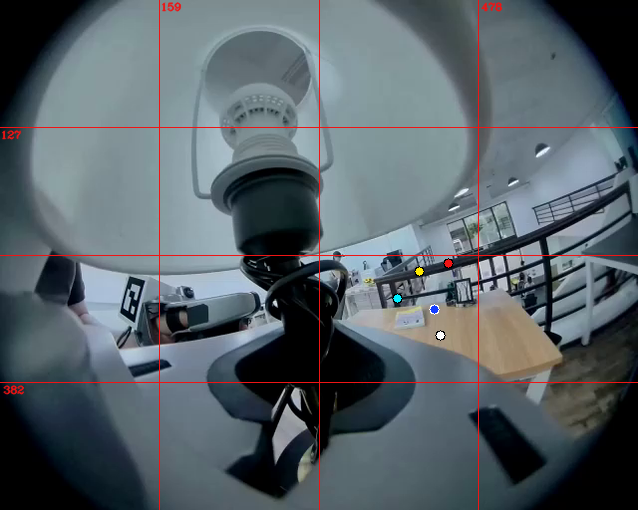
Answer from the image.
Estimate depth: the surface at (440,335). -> Close to 586 mm.
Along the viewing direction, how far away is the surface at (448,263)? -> Somewhere near 1017 mm.
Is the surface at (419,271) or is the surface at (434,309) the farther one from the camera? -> Probably the surface at (419,271).
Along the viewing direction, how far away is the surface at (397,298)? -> Looks like 1362 mm.
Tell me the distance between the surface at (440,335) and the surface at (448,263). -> About 707 mm apart.
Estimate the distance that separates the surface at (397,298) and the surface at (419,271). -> Roughly 353 mm in a straight line.
